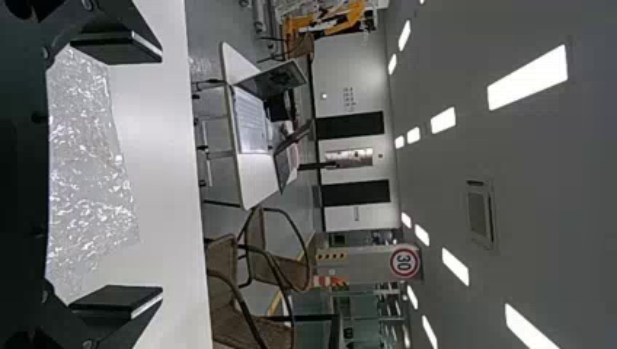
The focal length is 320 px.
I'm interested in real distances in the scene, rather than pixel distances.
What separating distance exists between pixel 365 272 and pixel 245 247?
16.452ft

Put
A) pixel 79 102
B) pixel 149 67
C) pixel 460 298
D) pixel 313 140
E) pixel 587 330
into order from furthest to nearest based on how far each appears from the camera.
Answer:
pixel 313 140 → pixel 460 298 → pixel 587 330 → pixel 149 67 → pixel 79 102

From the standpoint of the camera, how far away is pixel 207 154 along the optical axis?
1.243m

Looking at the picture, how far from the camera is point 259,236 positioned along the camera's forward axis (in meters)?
2.168

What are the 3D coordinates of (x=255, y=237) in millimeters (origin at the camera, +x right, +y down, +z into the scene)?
(-377, 425, 2076)

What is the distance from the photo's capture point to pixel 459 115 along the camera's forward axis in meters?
4.366

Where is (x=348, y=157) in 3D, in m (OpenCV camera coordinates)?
(0.858, -0.373, 7.635)

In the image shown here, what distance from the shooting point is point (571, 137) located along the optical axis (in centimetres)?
227.1

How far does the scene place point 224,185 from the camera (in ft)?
8.903

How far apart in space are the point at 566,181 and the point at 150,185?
2.867 meters

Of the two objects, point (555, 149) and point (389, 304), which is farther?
point (389, 304)

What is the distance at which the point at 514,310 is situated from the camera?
3240 millimetres

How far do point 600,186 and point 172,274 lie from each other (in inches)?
103.22

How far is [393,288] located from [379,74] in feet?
17.454

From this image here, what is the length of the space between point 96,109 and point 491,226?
4.121m

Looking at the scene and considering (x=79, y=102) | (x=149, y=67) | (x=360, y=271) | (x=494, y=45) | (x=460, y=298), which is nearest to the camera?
(x=79, y=102)

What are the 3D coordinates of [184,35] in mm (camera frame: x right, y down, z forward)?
(-232, -249, 566)

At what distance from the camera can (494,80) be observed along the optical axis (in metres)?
3.333

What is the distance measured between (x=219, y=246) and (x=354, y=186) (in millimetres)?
6311

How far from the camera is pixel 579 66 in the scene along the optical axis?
7.015 ft

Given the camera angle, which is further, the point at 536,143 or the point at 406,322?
the point at 406,322

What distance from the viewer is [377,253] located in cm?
635.0

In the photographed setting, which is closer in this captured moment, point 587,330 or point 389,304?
point 587,330
